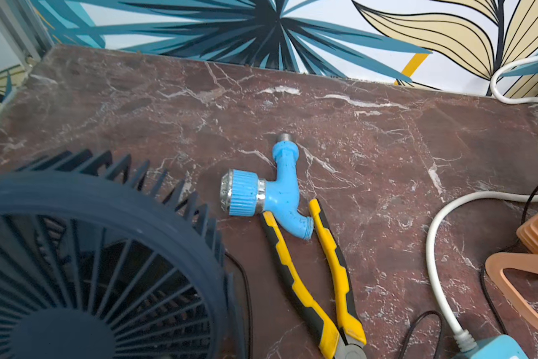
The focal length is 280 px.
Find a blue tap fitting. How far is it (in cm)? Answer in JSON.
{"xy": [248, 194], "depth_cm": 24.0}
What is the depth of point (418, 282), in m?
0.258
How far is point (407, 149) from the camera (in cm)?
34.7
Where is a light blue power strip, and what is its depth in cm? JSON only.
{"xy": [499, 356], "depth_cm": 20.4}
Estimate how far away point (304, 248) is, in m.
0.258
